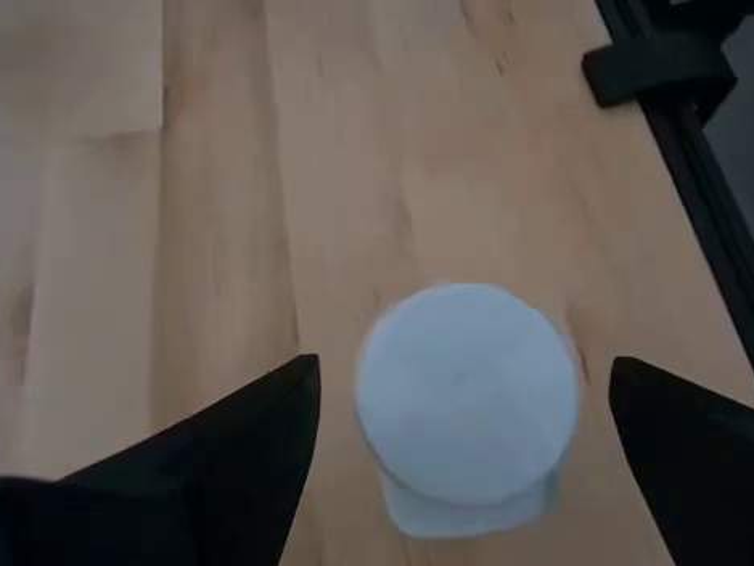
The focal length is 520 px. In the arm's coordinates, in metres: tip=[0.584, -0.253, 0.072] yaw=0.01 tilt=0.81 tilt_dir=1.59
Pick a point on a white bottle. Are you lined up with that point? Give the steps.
White bottle: at (463, 394)
Where the gripper would land, going straight down: (475, 384)
Offset right in the picture ≈ -0.003 m
Offset up in the picture ≈ -0.008 m
Picture right, in the arm's axes = (cos(yaw), sin(yaw)) = (cos(0.01), sin(0.01)) = (1.000, 0.010)
Picture up, in the arm's axes = (-sin(yaw), cos(yaw)) = (-0.010, 1.000)
Move = offset right · picture right + offset up · picture up = -0.003 · (1.000, 0.010) + (-0.008) · (-0.010, 1.000) = (-0.003, -0.008) m
New position = tip + move = (0.584, -0.253) + (-0.003, -0.008) = (0.581, -0.261) m
Distance to move = √((-0.003)² + (-0.008)²) = 0.009 m
Lined up (within 0.02 m)? 0.009 < 0.02, so yes
